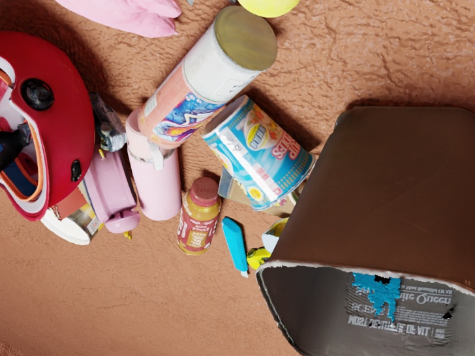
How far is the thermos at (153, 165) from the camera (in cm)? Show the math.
Edge pixels: (137, 109), (154, 220)
Real size across the view ≈ 15.6 cm
Size in the image = √((154 - 137)² + (220 - 109)²) = 112 px
Focal length ≈ 600 px
Distance = focal length · real size / size in the image = 600 · 15.6 / 112 = 83.6 cm
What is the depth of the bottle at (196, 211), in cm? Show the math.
Edge pixels: (206, 176), (192, 255)
Real size across the view ≈ 12.2 cm
Size in the image = √((206 - 192)² + (255 - 176)²) = 80 px
Distance = focal length · real size / size in the image = 600 · 12.2 / 80 = 91.5 cm
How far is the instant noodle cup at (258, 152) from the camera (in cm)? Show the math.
Edge pixels: (222, 110), (292, 192)
Real size across the view ≈ 12.5 cm
Size in the image = √((292 - 222)² + (192 - 110)²) = 108 px
Distance = focal length · real size / size in the image = 600 · 12.5 / 108 = 69.4 cm
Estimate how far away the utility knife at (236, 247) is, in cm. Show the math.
Edge pixels: (227, 217), (245, 277)
Real size across the view ≈ 10.4 cm
Size in the image = √((245 - 227)² + (277 - 217)²) = 63 px
Distance = focal length · real size / size in the image = 600 · 10.4 / 63 = 99.0 cm
